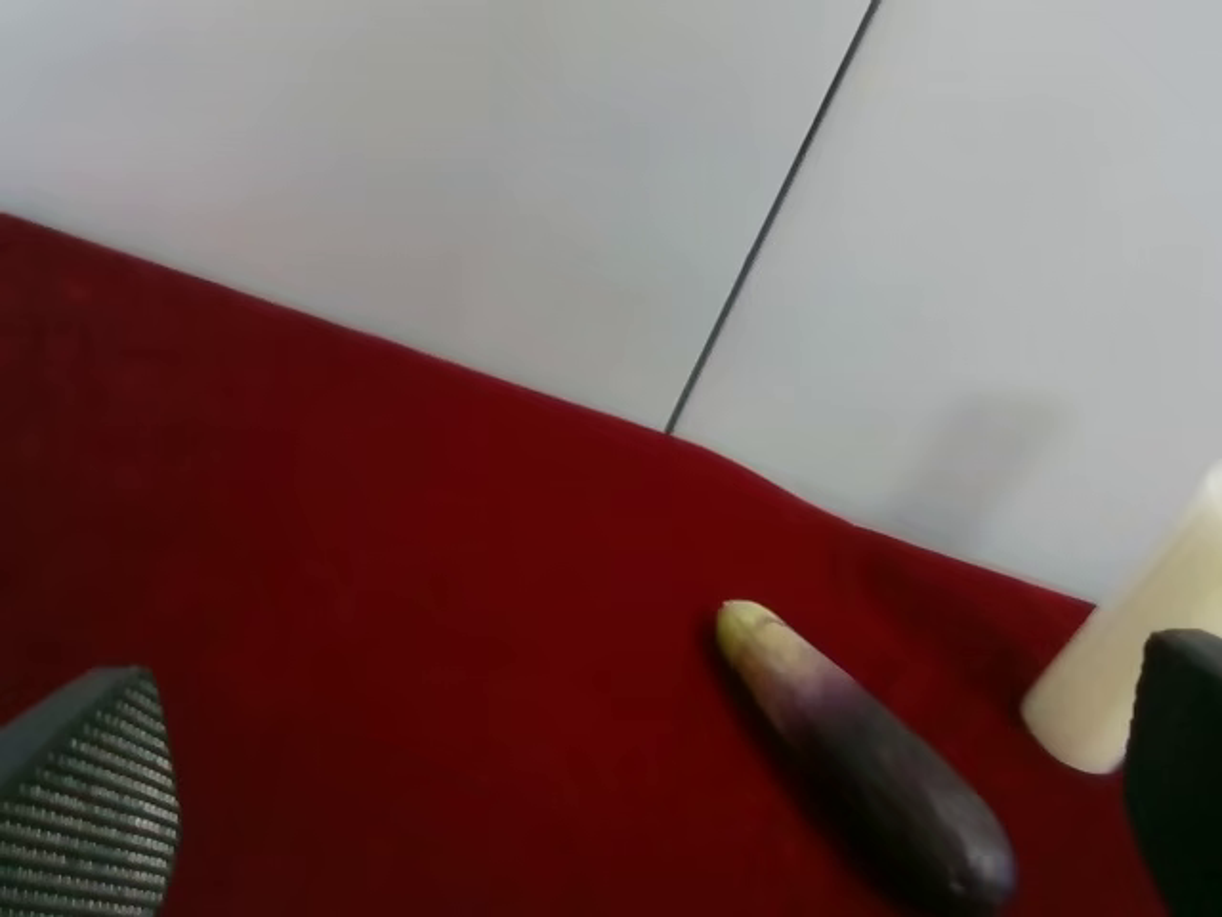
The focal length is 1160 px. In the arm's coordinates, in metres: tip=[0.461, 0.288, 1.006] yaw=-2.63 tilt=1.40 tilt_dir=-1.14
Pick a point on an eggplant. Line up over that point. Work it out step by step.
Eggplant: at (869, 765)
Going straight down, the gripper lands: below the image
Offset right in the image: about 0.180 m
Offset up in the image: about 0.212 m
Image right, in the arm's axes = (cos(yaw), sin(yaw)) = (cos(-2.63), sin(-2.63)) = (-0.872, -0.490)
Image up, in the arm's axes = (-sin(yaw), cos(yaw)) = (0.490, -0.872)
Move = offset right * image right + offset up * image up = 0.180 * (-0.872, -0.490) + 0.212 * (0.490, -0.872) = (-0.053, -0.273) m
New position = tip + move = (0.461, 0.288) + (-0.053, -0.273) = (0.408, 0.015) m
Length of the move = sqrt((-0.053)^2 + (-0.273)^2) = 0.278 m
Already lined up (within 0.02 m)? 0.278 >= 0.02, so no
